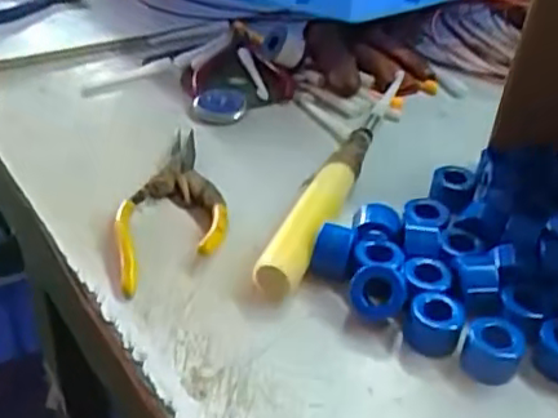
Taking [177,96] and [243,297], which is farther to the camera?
[177,96]

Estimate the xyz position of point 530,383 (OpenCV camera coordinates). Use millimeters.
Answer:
(121, 84, 356)

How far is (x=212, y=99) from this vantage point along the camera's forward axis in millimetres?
586

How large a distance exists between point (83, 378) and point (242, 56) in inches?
12.31

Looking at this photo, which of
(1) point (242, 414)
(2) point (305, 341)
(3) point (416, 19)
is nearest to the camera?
(1) point (242, 414)

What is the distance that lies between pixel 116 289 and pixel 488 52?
61.1 centimetres

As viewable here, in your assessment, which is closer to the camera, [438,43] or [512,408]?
[512,408]

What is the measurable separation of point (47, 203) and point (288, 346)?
18.6 cm

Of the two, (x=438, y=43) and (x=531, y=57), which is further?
(x=438, y=43)

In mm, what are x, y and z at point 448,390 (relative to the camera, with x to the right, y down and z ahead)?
(79, 85, 346)

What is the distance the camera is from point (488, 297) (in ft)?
1.259

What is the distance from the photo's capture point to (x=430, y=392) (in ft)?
1.119

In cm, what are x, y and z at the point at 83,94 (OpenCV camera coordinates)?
(-16.2, -9.4, 61.3)

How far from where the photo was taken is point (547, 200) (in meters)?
0.457

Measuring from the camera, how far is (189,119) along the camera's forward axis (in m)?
0.569

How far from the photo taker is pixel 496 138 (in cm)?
53.0

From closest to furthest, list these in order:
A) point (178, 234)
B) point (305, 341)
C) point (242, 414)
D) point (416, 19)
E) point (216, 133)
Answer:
point (242, 414) < point (305, 341) < point (178, 234) < point (216, 133) < point (416, 19)

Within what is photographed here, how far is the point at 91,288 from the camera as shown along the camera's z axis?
39.0cm

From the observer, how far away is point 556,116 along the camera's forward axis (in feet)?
1.829

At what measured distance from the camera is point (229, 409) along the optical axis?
326 millimetres

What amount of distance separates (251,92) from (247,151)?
0.058 m

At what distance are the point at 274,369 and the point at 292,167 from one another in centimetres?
28.9

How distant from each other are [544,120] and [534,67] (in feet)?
0.230
